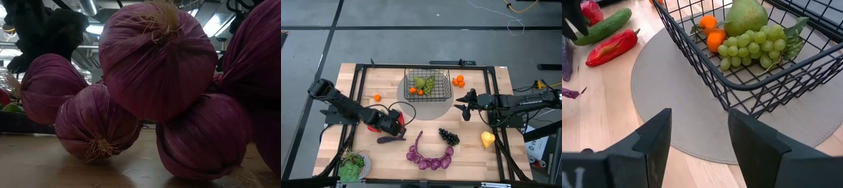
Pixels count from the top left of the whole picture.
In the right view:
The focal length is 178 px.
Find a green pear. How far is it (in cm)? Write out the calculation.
Pixel: (745, 12)
Edges: (727, 12), (766, 12)
Size in the image = 766 − 727 = 39 px
True size ≈ 6.2 cm
Depth = focal length × true size / size in the image = 178 × 6.2 / 39 = 28.3 cm
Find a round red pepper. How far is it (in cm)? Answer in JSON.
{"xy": [591, 12], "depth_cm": 43.4}
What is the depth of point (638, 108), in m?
0.283
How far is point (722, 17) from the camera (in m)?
0.422
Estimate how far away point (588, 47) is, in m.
0.424
